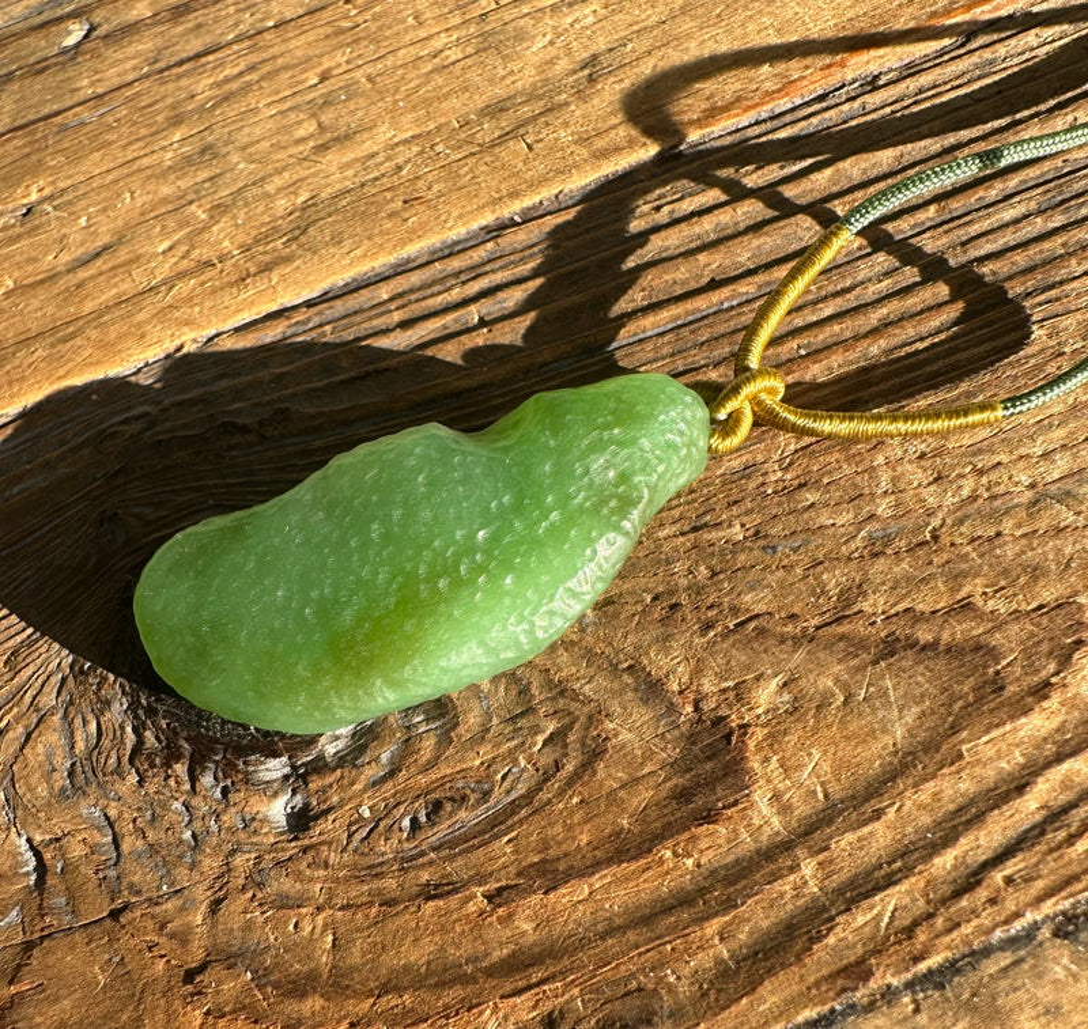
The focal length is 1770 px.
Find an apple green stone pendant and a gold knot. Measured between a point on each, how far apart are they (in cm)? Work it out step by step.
Apple green stone pendant: at (416, 557), depth ≈ 14.2 cm
Gold knot: at (740, 407), depth ≈ 14.9 cm
Difference across the image ≈ 3.0 cm
Depth difference = 14.9 − 14.2 = 0.7 cm
Distance = √(difference across the image² + depth difference²) = √(3.0² + 0.7²) = 3.1 cm
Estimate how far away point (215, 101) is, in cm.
16.5
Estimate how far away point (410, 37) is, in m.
0.164
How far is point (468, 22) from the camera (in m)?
0.164
